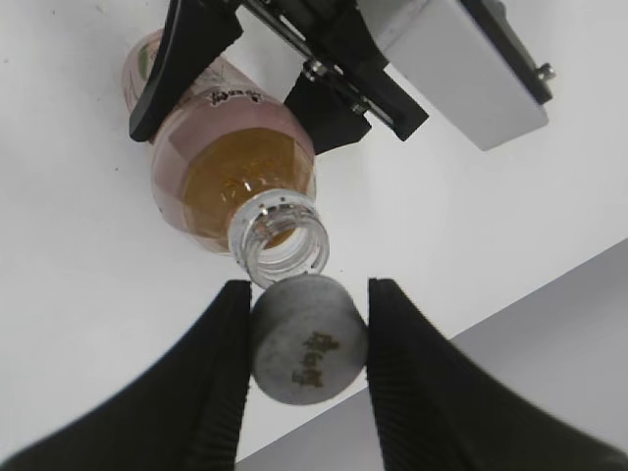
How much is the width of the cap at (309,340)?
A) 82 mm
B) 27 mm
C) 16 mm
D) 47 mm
B)
